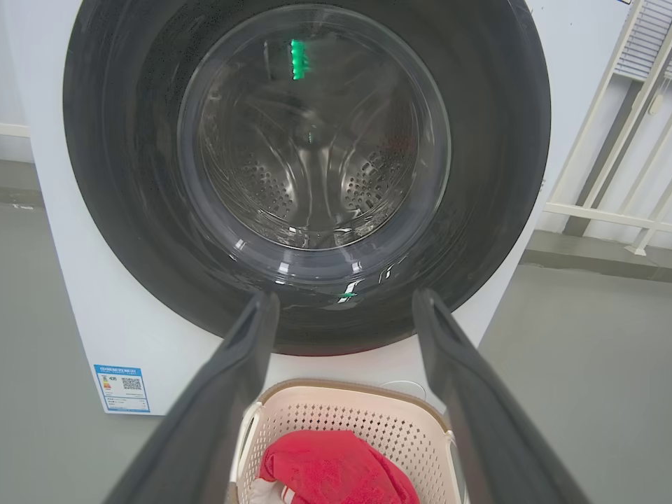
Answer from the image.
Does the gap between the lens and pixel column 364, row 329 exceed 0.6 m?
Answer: no
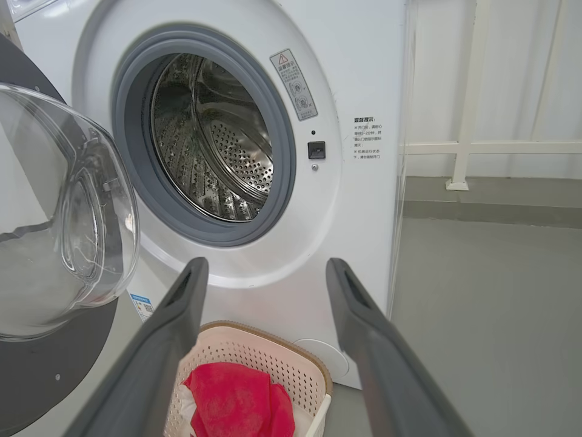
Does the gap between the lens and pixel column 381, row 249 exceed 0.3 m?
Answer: yes
